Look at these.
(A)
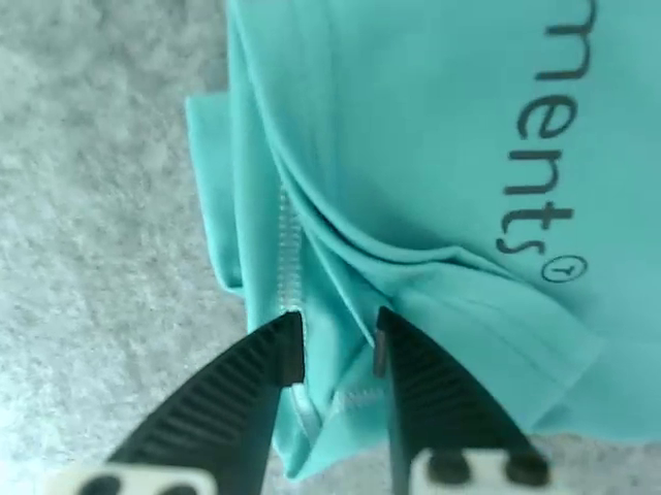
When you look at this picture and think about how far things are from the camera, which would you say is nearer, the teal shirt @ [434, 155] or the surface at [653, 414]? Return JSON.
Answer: {"result": "teal shirt @ [434, 155]"}
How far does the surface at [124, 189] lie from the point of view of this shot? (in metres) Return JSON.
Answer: {"result_m": 0.137}
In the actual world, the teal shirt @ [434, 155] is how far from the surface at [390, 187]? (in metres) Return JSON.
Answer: {"result_m": 0.012}
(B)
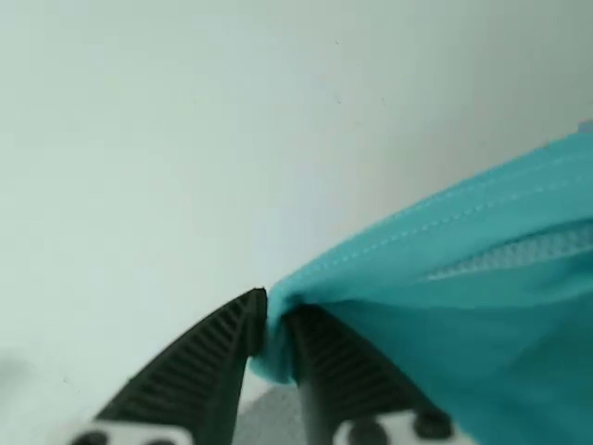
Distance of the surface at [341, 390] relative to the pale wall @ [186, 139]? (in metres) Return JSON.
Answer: {"result_m": 0.252}
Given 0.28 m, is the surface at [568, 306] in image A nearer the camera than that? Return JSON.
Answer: {"result": true}
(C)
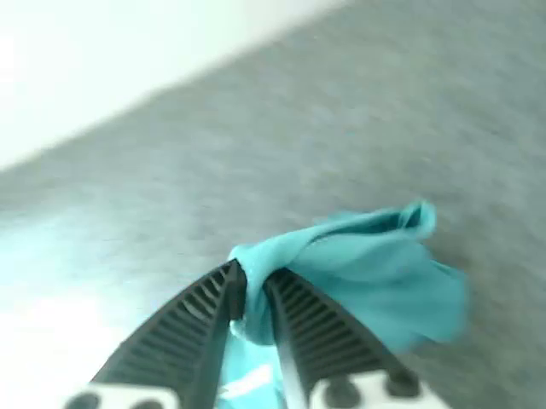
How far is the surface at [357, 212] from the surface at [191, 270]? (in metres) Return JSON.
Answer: {"result_m": 0.180}
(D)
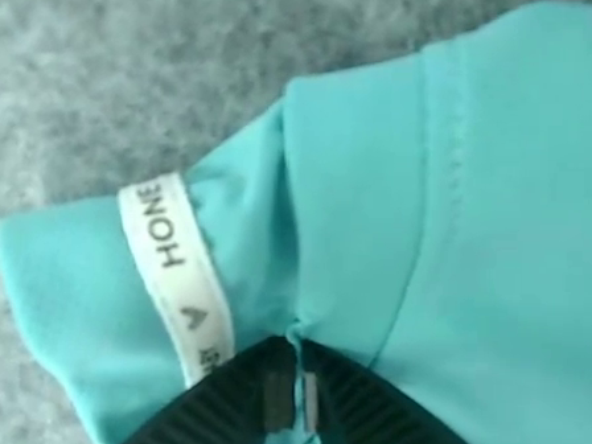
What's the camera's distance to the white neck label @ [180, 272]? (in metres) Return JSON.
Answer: {"result_m": 0.099}
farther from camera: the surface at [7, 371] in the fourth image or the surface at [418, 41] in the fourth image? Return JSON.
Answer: {"result": "surface at [7, 371] in the fourth image"}
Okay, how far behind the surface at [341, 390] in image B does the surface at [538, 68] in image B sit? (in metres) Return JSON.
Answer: {"result_m": 0.212}
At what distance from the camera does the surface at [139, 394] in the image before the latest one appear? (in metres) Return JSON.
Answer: {"result_m": 0.072}
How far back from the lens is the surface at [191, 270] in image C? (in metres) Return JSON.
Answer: {"result_m": 0.401}
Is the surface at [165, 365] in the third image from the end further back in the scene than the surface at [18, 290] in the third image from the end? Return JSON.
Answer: {"result": false}
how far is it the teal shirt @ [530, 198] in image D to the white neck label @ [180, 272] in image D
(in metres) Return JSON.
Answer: {"result_m": 0.059}
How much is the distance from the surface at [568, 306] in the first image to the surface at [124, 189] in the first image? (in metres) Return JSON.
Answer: {"result_m": 0.130}
